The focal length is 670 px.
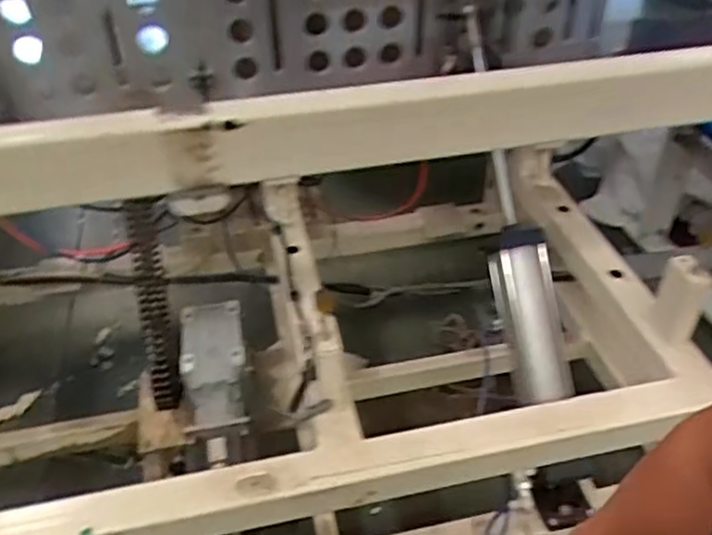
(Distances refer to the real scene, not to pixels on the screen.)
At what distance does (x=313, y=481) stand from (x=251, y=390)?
54.9 cm

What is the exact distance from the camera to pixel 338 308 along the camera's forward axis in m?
2.227

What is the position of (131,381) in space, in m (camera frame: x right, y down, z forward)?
(-0.678, 0.345, 2.031)

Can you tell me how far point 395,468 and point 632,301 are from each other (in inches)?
29.07

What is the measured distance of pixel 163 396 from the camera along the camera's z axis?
160.2cm

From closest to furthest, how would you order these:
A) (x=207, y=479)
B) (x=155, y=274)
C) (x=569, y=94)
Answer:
(x=569, y=94) < (x=207, y=479) < (x=155, y=274)

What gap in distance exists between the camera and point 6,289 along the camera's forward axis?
213.5 centimetres

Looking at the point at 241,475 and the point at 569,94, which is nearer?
the point at 569,94

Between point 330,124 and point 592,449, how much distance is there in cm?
86.2

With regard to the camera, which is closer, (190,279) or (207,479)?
(207,479)

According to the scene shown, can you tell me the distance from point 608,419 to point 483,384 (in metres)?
0.748

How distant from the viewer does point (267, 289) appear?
2.246 metres

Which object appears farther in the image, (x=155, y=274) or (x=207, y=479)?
(x=155, y=274)

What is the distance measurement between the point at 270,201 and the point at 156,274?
0.365 m

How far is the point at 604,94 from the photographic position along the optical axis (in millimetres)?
777

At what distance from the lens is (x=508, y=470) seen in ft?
3.985

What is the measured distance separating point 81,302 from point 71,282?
0.349 feet

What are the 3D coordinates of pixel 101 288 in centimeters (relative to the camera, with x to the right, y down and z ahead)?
(-86.6, 7.1, 228.4)

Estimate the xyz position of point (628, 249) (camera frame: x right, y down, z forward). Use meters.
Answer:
(0.903, -0.060, 2.228)

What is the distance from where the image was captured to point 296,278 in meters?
1.670

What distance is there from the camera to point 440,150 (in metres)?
0.786

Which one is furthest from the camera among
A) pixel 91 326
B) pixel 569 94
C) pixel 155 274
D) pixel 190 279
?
pixel 91 326

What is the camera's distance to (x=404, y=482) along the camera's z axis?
1.173 meters
